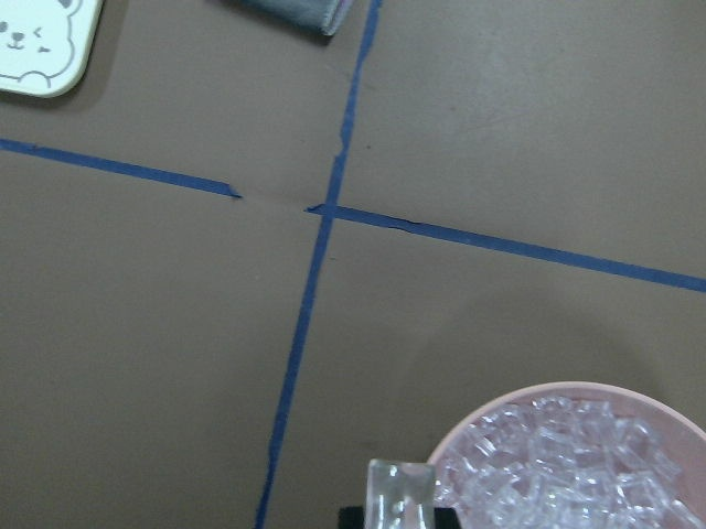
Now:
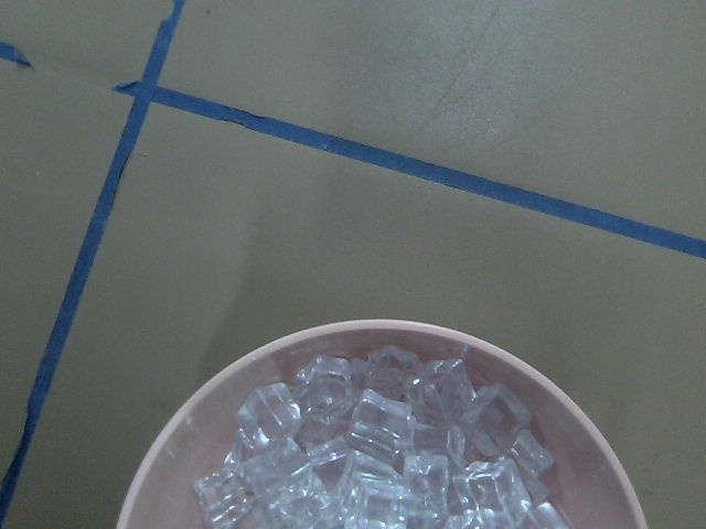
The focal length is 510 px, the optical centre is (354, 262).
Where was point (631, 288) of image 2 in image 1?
out of view
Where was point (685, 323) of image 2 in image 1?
out of view
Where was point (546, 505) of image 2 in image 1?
out of view
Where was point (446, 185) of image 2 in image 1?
[655, 284]
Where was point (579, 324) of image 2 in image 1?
out of view
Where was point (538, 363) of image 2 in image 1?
out of view
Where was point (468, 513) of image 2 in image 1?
out of view
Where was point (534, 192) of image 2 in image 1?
out of view
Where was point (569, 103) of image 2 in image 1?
out of view
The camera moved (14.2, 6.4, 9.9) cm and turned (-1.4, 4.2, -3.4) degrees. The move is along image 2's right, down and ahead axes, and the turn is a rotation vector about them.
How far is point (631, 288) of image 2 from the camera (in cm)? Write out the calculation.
Match in image 1: out of view, so can't triangulate
Depth ~ 29.0 cm
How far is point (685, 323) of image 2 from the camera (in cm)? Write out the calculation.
Match in image 1: out of view, so can't triangulate
Depth ~ 28.7 cm
